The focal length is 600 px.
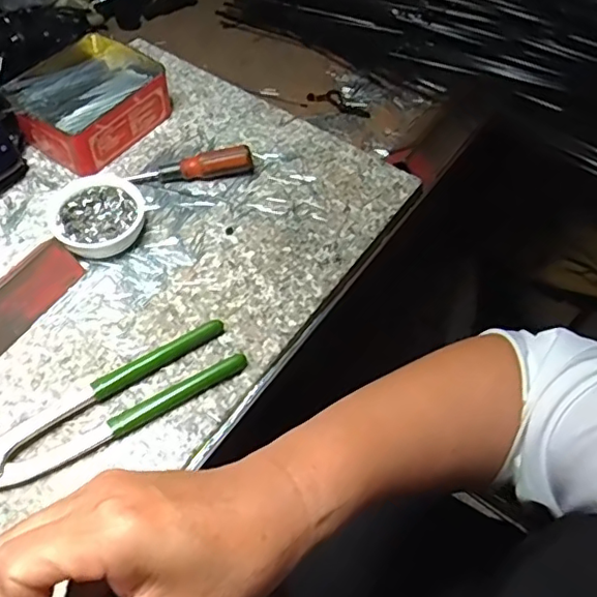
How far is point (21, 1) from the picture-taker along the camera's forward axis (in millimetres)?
622

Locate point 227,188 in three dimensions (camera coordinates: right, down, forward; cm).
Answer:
(-6.3, -9.6, 51.6)

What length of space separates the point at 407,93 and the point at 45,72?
367mm

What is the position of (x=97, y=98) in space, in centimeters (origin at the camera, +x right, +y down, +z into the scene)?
(-18.6, -18.5, 53.3)

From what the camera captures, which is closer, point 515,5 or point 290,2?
point 515,5

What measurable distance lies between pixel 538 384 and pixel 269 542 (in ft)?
0.60

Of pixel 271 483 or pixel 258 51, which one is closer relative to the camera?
pixel 271 483

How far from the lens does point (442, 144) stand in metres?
0.63

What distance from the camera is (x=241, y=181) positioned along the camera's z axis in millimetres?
519

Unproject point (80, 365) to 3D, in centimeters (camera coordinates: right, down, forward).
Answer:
(-15.3, 4.7, 41.3)

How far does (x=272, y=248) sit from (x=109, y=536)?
300mm

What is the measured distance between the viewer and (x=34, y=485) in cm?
36.8

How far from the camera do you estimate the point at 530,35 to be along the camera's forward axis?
1.966 feet

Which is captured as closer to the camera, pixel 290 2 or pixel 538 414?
pixel 538 414

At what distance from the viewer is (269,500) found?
25.0 cm

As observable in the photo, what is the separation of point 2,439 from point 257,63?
46.6cm

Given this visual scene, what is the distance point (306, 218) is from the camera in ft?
1.65

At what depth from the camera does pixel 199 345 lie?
0.42 meters

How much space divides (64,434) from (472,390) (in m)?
0.26

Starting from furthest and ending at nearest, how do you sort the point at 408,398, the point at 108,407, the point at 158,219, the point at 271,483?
the point at 158,219, the point at 108,407, the point at 408,398, the point at 271,483

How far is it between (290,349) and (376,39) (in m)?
0.40

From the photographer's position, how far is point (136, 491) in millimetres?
230

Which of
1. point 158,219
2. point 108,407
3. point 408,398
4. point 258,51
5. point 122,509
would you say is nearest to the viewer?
point 122,509
